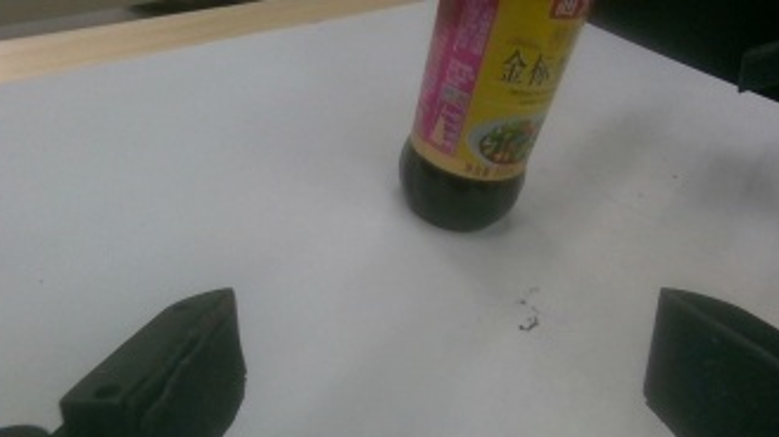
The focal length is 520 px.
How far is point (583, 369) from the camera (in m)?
0.223
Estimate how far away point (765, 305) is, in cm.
27.7
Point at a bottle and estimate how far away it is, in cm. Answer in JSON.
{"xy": [504, 41], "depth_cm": 19.9}
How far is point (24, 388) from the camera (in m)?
0.174
